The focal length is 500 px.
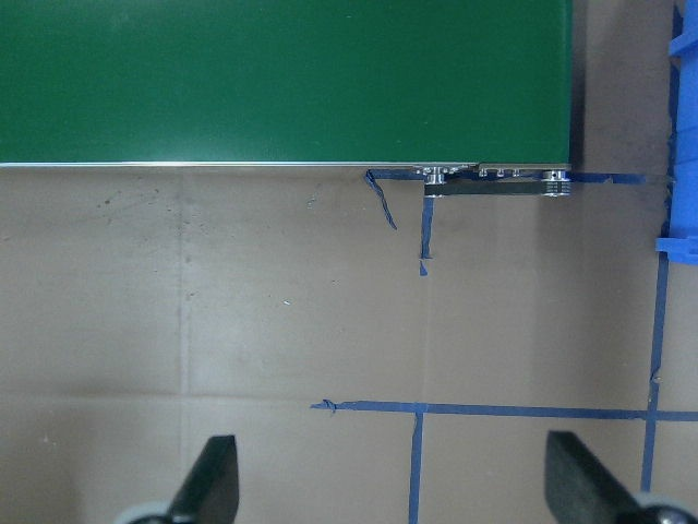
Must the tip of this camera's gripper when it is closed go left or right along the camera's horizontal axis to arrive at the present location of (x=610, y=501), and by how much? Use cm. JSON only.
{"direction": "right", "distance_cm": 4.5}

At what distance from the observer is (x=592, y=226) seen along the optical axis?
508mm

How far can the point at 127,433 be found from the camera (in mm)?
541

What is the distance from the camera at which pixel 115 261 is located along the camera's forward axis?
527mm

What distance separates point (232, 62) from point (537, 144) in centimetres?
27.3

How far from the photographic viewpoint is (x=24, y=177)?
52.3 centimetres

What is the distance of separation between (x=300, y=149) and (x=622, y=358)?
386 millimetres

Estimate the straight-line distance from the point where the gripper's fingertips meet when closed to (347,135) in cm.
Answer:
32.7

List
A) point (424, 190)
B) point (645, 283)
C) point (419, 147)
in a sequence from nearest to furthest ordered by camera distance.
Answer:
1. point (419, 147)
2. point (424, 190)
3. point (645, 283)

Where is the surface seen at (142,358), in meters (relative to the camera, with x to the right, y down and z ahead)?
(-0.226, 0.106, 0.534)

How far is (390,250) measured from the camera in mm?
517

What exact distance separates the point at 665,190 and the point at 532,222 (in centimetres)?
13.5

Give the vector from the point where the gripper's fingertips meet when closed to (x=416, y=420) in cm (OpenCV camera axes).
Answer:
(5.3, 11.0, 36.9)

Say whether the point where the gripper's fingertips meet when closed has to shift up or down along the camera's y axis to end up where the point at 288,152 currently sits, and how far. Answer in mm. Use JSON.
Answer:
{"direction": "up", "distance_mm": 153}

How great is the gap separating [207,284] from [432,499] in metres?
0.328

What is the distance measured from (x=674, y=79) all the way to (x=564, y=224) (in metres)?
0.176

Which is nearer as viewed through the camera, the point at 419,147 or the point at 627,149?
the point at 419,147

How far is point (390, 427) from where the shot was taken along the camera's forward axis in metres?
0.530

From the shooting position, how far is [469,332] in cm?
52.0

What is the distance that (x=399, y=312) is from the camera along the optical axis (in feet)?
1.711

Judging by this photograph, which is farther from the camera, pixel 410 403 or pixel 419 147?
pixel 410 403

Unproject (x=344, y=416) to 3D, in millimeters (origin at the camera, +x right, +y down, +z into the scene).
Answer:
(-12, 166, 531)

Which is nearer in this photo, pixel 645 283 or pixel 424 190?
pixel 424 190

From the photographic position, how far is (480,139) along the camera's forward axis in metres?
0.436

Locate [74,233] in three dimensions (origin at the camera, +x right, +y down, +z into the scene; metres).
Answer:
(-0.293, -0.027, 0.526)

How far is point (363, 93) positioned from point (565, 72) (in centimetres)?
17.3

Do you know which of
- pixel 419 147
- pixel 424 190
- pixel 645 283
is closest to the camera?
pixel 419 147
